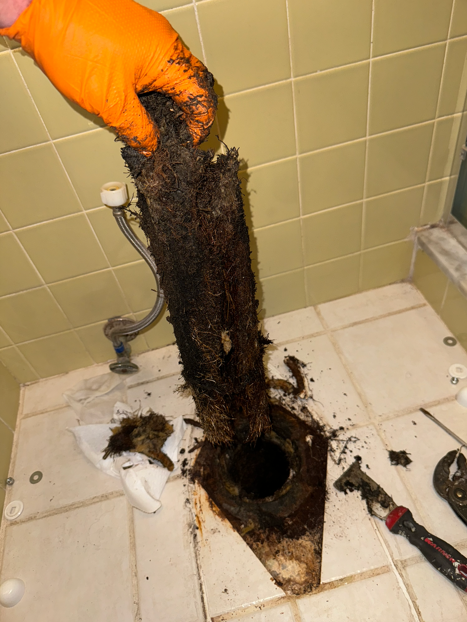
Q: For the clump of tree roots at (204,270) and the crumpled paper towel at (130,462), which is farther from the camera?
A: the crumpled paper towel
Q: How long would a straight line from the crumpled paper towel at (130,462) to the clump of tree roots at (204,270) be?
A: approx 35.6 cm
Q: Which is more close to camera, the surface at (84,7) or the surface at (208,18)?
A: The surface at (84,7) is closer to the camera.
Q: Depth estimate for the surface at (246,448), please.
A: Approximately 81.7 cm.
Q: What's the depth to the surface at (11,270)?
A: I'd say 81.7 cm.
